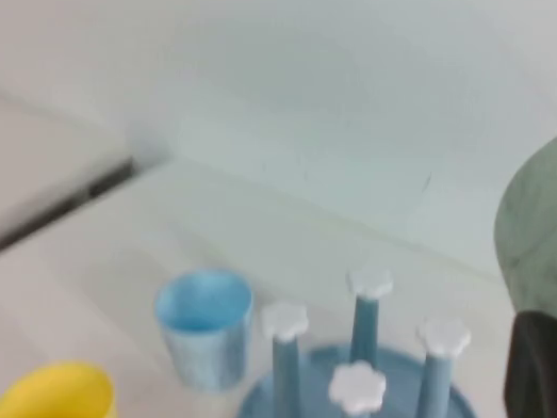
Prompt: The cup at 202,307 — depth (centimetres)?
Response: Approximately 54.3 cm.

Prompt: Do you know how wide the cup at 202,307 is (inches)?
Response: 2.6 in wide.

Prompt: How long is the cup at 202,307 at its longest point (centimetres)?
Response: Looks like 9.5 cm.

